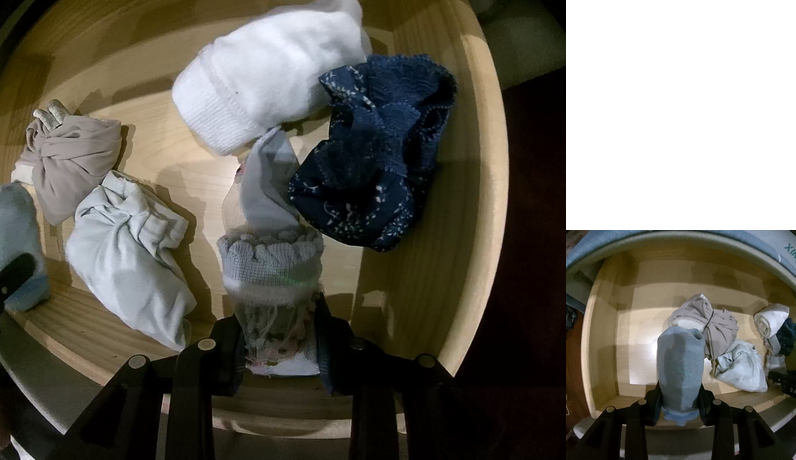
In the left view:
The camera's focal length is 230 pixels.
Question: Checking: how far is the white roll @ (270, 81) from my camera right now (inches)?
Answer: It's roughly 3.0in from the lens.

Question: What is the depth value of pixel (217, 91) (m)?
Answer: I'd estimate 0.080m.

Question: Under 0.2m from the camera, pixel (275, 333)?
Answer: yes

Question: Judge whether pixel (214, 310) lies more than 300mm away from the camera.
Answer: no

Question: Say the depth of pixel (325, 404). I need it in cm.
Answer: Approximately 7.9cm.

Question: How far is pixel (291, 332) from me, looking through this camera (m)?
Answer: The camera is 0.085m from pixel (291, 332).

